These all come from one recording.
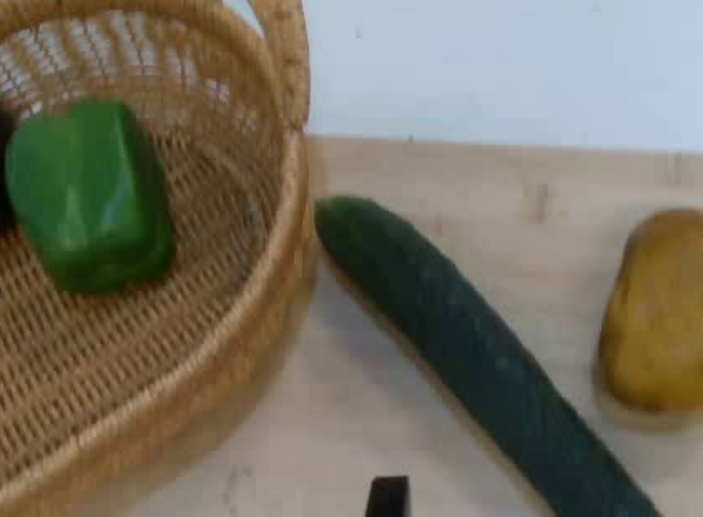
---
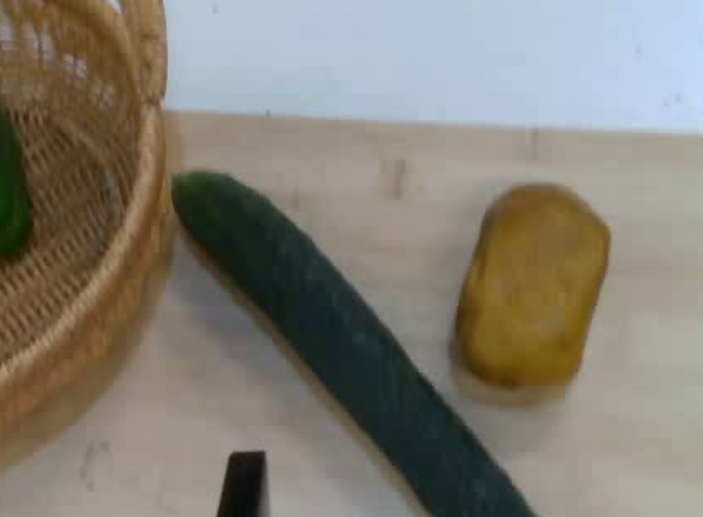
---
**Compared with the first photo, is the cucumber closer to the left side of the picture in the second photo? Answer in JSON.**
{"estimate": "yes"}

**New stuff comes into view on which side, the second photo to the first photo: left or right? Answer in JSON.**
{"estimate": "left"}

